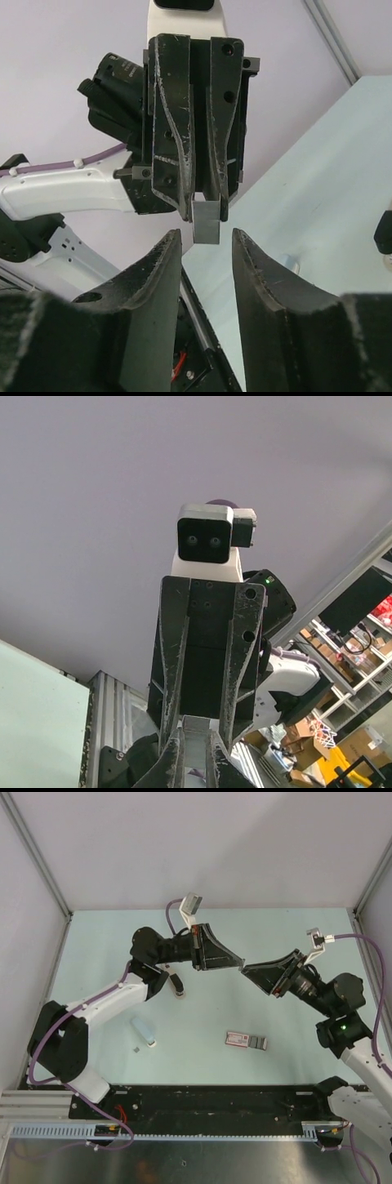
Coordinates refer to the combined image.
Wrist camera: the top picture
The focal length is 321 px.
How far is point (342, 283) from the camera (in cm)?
49.9
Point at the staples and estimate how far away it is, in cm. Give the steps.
Location: (206, 223)
Endpoints: (192, 222), (220, 222)
Apparent size = 220 - 192 = 28 px
Actual size ≈ 1.3 cm
Distance from the camera = focal length × actual size / apparent size = 321 × 1.3 / 28 = 14.9 cm
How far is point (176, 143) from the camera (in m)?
0.20
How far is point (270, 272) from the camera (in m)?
0.09
